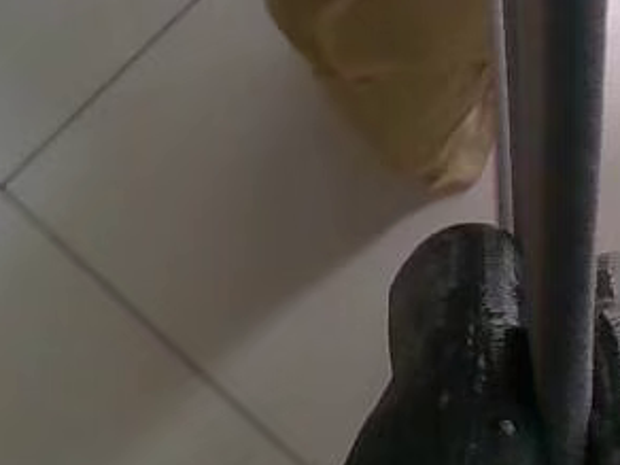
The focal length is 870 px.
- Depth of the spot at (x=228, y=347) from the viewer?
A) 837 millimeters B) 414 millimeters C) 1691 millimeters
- A) 837 millimeters
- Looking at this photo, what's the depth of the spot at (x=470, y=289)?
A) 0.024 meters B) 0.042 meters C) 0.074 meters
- C) 0.074 meters
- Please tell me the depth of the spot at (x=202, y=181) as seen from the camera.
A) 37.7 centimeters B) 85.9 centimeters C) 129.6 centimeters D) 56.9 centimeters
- B) 85.9 centimeters
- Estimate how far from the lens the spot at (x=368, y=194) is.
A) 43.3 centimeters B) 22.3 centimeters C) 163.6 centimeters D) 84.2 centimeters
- D) 84.2 centimeters
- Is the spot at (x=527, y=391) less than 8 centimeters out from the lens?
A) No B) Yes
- B) Yes
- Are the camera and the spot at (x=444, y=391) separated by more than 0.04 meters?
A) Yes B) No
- A) Yes
